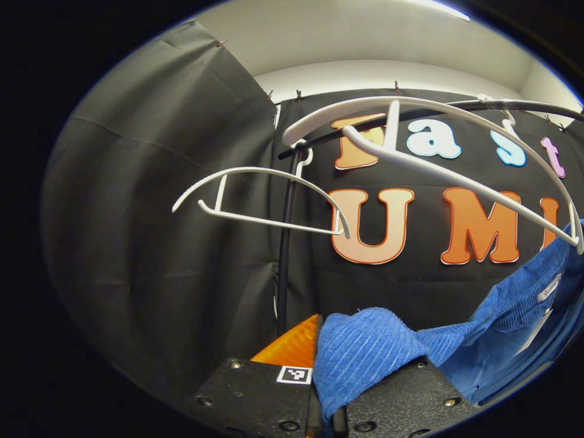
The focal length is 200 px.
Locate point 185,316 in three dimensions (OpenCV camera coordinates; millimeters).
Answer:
(-338, 318, 452)

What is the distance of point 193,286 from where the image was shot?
1.678ft

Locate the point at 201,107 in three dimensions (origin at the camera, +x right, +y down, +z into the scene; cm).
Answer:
(-34.0, -43.0, 51.7)

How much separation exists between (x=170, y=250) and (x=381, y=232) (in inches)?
26.94

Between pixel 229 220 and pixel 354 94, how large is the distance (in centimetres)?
92.3

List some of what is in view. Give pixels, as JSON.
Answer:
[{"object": "blue garment", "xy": [506, 316]}]

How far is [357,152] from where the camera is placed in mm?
722

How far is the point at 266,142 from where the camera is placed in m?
0.926

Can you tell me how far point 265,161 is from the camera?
920 millimetres

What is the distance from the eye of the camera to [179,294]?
0.459m

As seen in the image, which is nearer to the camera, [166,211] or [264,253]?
[166,211]

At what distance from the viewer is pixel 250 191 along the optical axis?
2.622ft

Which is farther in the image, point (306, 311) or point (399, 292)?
point (306, 311)

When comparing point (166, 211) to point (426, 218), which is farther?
point (426, 218)

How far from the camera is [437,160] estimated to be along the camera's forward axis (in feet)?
1.839

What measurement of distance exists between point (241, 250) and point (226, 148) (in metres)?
0.448

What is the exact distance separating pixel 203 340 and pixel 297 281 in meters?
0.504

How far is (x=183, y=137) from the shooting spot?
0.484 metres
